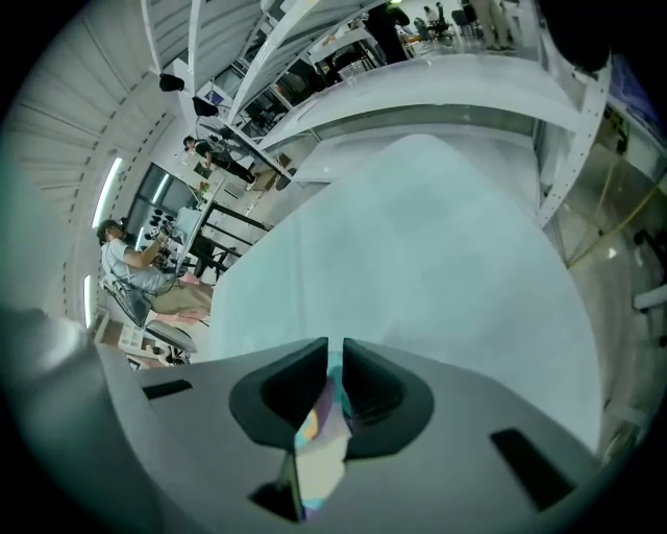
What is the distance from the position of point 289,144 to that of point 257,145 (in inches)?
41.85

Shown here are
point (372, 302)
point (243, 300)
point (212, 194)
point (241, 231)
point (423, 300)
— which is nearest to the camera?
point (423, 300)

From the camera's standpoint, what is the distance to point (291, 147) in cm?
203.9

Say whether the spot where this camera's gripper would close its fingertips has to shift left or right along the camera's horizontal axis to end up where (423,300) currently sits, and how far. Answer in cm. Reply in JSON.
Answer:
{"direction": "right", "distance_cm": 8.0}

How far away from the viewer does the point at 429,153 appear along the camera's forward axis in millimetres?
157

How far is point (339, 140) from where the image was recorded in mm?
1318

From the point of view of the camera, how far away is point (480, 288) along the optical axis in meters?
0.095

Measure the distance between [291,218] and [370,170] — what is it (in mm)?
159

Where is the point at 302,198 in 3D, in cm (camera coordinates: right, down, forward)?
(-35.0, -69.8, 161.1)

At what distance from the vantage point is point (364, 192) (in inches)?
7.80

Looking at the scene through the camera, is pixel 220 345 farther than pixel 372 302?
Yes

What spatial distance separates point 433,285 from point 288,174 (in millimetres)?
1827

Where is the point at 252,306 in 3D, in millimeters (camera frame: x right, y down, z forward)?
(-147, 76, 258)

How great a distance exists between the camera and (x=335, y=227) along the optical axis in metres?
0.206

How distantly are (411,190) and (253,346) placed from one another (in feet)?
1.028

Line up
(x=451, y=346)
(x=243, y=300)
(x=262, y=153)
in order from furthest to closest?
(x=262, y=153) > (x=243, y=300) > (x=451, y=346)

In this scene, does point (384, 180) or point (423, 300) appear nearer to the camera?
point (423, 300)

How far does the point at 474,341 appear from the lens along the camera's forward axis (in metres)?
0.086

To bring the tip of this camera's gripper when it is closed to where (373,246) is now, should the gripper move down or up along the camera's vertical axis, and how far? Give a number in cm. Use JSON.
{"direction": "up", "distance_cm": 7.1}

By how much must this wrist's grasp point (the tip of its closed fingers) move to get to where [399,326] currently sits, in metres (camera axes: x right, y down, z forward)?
(0.061, 0.001, 0.015)

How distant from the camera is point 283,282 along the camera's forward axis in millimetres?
228

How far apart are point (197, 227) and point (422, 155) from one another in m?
1.195

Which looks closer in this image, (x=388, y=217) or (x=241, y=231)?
(x=388, y=217)

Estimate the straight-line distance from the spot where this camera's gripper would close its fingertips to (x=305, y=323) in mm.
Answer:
79

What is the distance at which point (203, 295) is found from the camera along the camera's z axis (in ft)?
5.468

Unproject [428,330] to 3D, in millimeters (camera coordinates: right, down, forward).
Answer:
(74, 53, 108)

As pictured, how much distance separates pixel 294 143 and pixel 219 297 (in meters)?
2.400
